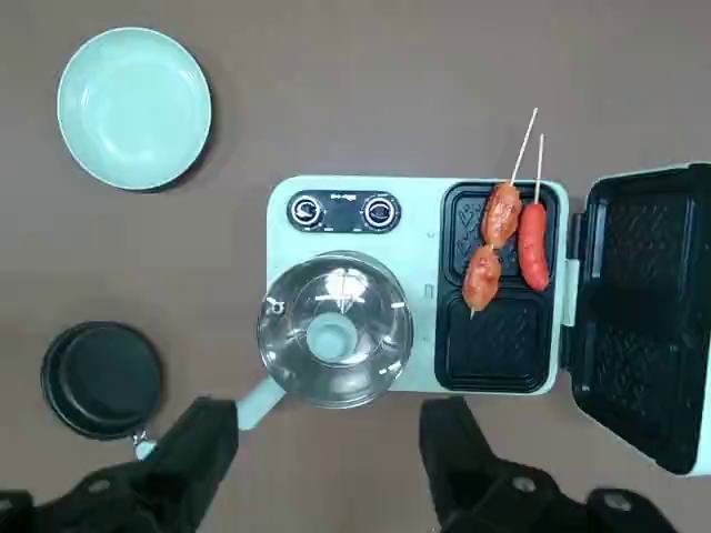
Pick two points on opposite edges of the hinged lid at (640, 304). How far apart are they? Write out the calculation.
Actual size ≈ 25.4 cm
Edges: (640, 173), (640, 450)
Apparent size = 450 - 173 = 277 px
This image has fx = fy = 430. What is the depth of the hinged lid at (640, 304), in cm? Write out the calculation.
Depth = focal length * actual size / apparent size = 430 * 25.4 / 277 = 39.4 cm
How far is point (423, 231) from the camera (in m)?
0.505
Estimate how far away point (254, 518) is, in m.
0.606
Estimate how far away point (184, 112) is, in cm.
55.0
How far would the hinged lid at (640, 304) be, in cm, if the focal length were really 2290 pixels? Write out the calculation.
Depth = focal length * actual size / apparent size = 2290 * 25.4 / 277 = 210.0 cm
